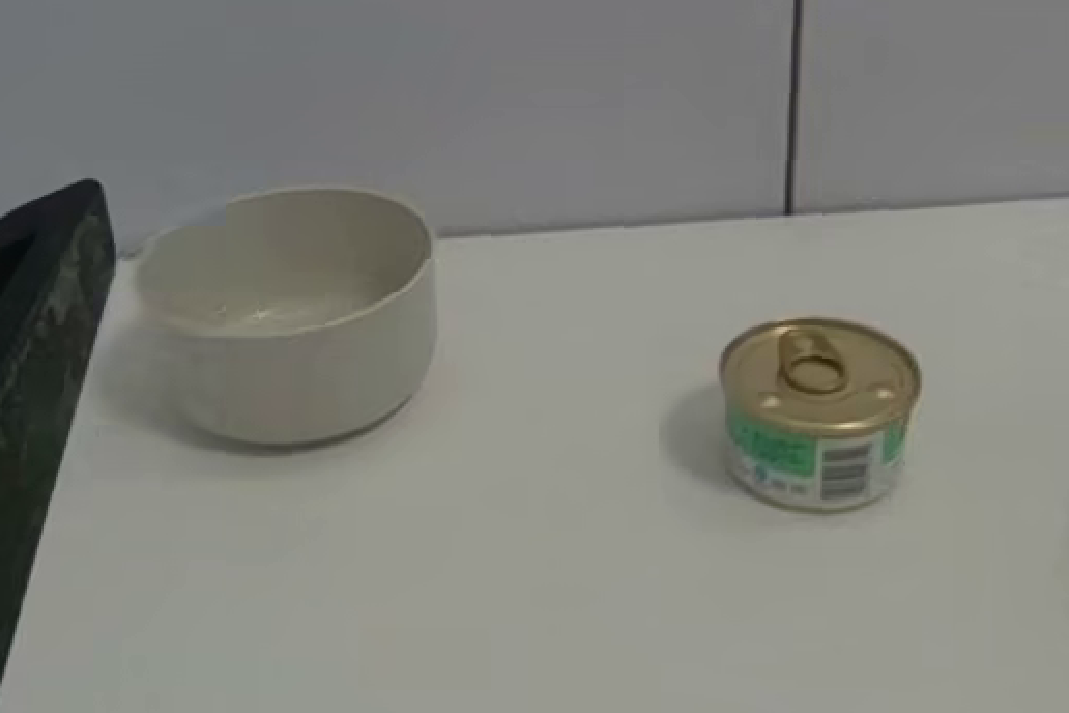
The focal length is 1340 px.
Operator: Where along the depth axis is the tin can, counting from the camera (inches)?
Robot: 17.1 in
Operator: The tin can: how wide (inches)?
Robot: 2.3 in
